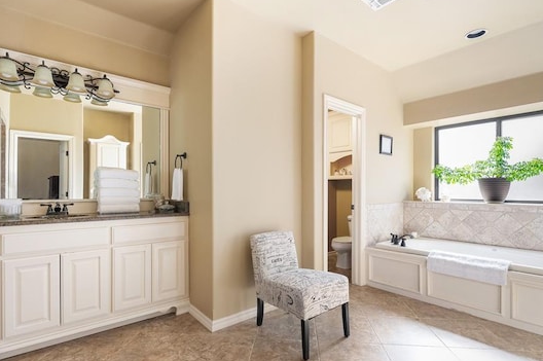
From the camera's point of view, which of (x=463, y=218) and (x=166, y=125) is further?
(x=463, y=218)

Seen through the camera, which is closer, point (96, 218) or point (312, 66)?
point (96, 218)

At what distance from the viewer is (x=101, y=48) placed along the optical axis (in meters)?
2.70

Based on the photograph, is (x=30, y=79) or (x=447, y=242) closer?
(x=30, y=79)

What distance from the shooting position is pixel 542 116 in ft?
10.8

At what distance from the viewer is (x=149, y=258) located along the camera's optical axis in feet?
8.00

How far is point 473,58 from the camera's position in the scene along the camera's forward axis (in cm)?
318

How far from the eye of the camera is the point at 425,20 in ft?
8.75

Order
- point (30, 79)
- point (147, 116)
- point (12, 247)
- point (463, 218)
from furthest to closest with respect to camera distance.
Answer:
1. point (463, 218)
2. point (147, 116)
3. point (30, 79)
4. point (12, 247)

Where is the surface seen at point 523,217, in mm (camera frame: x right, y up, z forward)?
(2852, -425, 3110)

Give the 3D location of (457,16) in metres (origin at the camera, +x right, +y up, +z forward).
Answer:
(1.70, 1.49, 2.60)

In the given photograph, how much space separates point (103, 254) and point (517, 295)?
11.4ft

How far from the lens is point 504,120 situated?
3557 millimetres

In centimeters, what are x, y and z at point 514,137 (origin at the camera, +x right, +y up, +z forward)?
(305, 53, 349)

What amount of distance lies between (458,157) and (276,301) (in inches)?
134

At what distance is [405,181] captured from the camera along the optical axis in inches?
161

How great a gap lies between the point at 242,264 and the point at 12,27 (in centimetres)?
271

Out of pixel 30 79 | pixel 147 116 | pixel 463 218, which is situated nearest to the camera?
pixel 30 79

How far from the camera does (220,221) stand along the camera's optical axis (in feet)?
7.62

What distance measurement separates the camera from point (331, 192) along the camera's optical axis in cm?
485

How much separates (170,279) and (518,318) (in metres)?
3.04

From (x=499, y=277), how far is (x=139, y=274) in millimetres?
3133

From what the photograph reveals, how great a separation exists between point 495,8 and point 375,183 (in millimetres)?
1997
